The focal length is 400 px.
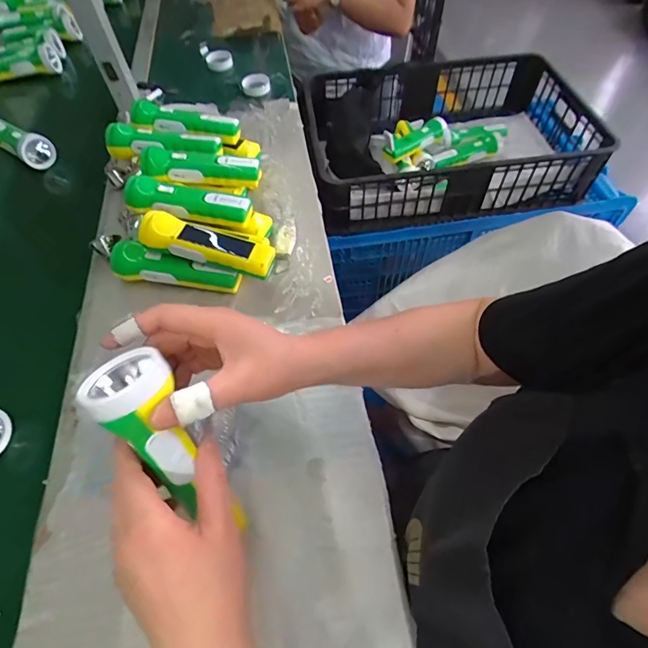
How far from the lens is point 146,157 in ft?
1.84

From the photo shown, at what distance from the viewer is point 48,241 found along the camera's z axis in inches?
33.04

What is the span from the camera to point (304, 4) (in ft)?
3.23

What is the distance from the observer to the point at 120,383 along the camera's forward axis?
25.8cm

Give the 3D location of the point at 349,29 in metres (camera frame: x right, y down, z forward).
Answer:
(0.067, -0.780, 1.064)

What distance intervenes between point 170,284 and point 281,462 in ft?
0.90

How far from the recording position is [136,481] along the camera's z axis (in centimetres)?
25.0

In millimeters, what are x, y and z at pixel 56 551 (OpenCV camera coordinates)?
(-252, 215, 378)

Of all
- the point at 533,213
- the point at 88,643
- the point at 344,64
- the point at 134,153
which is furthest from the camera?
the point at 344,64

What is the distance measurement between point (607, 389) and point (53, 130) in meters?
1.14

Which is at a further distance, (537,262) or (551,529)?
(537,262)

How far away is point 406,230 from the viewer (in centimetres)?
85.1

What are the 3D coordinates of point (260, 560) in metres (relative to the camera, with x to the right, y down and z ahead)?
(-0.058, 0.216, 0.366)

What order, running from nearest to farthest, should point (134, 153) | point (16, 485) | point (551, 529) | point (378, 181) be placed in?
point (551, 529) < point (16, 485) < point (134, 153) < point (378, 181)

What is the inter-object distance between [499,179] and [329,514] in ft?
2.40

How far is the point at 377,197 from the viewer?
0.80m

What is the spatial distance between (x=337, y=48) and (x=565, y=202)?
757 mm

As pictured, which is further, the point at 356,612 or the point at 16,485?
the point at 16,485

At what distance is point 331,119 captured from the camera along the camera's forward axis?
99.9 centimetres

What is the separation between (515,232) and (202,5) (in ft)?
2.96

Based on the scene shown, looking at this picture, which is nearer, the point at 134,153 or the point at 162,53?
the point at 134,153

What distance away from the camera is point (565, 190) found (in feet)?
2.87

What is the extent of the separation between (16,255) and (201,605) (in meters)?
0.88
